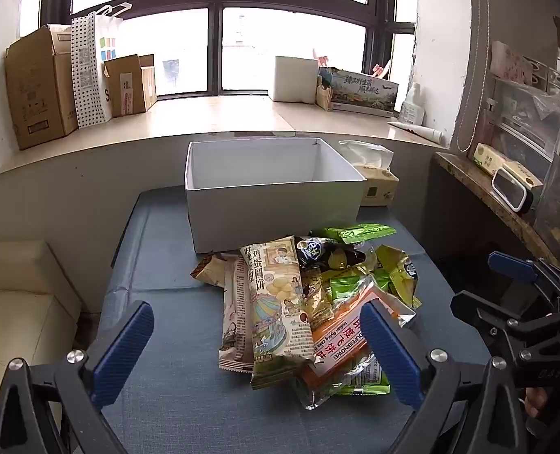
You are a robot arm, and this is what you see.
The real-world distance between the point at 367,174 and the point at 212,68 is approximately 78 cm.
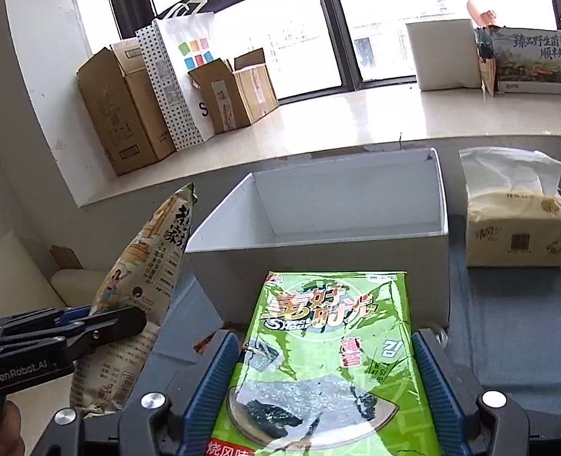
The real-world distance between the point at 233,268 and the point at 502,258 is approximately 32 cm.
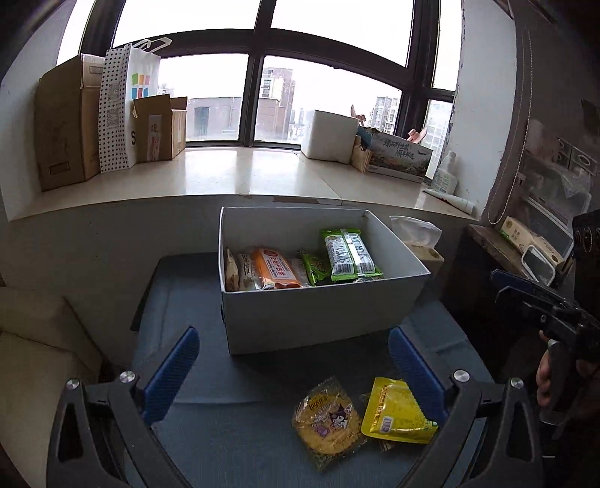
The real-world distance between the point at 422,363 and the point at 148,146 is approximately 79 cm.
